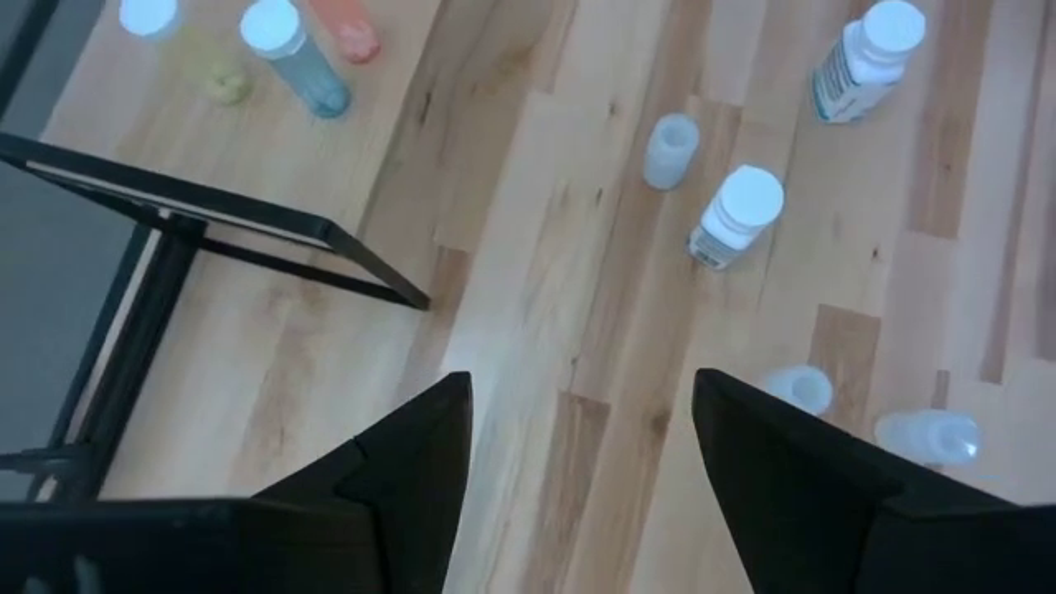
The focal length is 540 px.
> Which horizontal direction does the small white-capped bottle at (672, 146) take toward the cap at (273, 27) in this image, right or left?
left
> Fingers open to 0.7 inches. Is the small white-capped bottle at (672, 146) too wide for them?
Yes
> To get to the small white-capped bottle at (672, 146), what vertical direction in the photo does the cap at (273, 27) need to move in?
down
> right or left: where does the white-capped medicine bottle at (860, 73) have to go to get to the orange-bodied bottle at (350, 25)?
left
